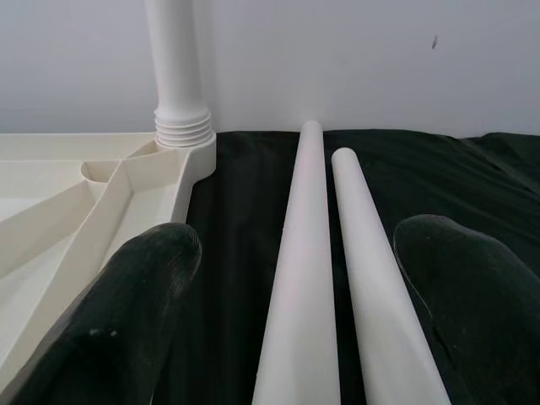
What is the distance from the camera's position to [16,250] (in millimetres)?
225

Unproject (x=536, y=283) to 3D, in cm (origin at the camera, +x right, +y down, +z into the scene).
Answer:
(5.0, 1.6, 6.4)

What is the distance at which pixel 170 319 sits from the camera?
0.244ft

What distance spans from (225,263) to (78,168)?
0.506 ft

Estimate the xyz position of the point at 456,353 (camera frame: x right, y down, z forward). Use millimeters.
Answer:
(41, 34, 75)

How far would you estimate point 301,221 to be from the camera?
223mm

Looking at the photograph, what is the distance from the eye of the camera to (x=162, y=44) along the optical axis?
0.872 ft

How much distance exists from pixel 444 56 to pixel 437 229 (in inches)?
13.58

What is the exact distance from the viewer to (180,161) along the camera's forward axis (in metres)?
0.30

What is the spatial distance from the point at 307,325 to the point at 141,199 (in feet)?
0.61

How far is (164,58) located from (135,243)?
233 millimetres

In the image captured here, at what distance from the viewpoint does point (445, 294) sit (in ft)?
0.25

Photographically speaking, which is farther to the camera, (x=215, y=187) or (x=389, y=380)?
(x=215, y=187)

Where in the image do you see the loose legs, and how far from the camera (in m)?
[304, 278], 0.180 m

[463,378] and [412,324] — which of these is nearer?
[463,378]

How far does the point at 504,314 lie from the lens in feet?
0.20

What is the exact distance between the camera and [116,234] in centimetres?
25.3

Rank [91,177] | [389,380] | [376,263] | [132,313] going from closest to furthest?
1. [132,313]
2. [389,380]
3. [376,263]
4. [91,177]
